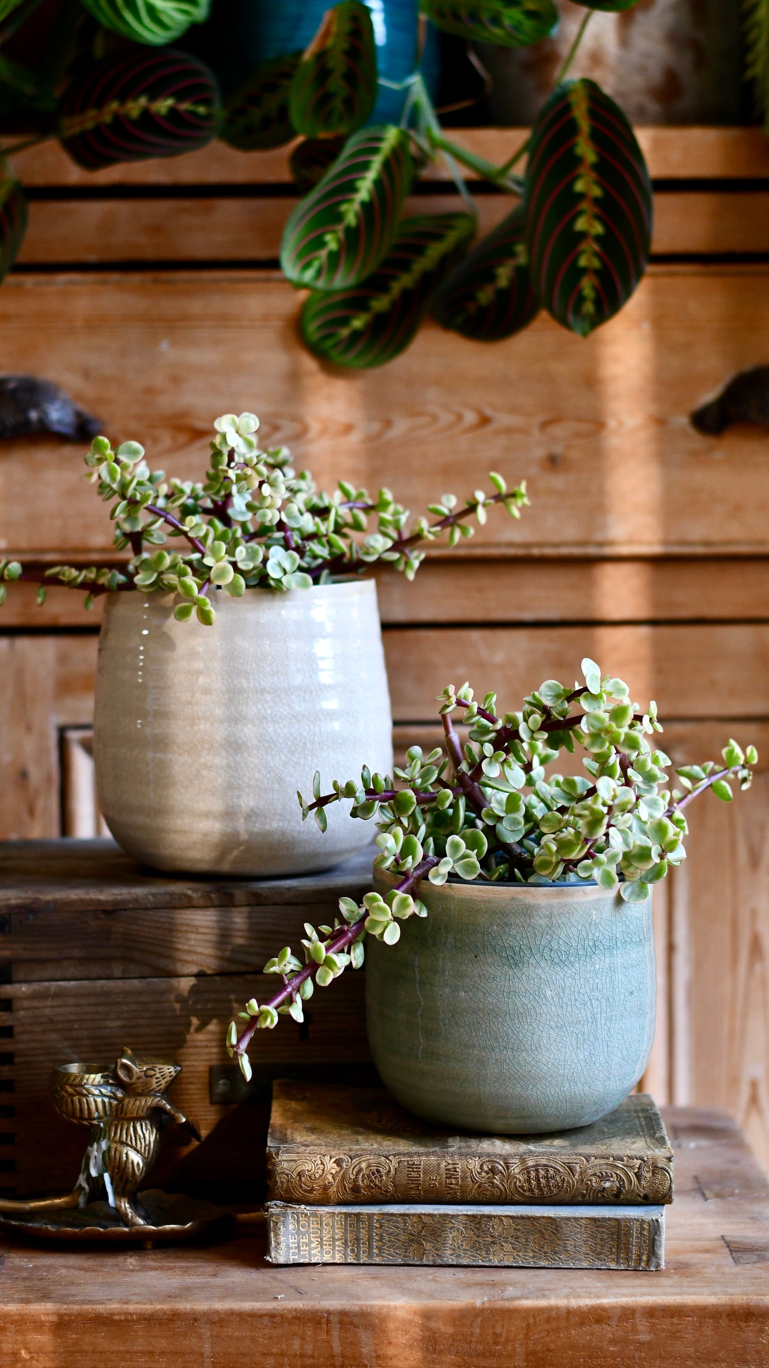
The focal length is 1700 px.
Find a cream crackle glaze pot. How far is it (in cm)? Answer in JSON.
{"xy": [237, 725], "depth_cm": 87.2}
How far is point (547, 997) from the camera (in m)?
0.769
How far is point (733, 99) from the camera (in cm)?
123.5
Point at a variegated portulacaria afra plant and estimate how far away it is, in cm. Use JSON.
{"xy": [506, 819], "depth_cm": 79.0}
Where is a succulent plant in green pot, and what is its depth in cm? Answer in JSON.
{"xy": [511, 906], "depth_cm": 76.8}
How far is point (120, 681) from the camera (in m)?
0.898
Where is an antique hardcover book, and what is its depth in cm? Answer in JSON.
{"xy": [450, 1164], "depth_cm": 77.9}
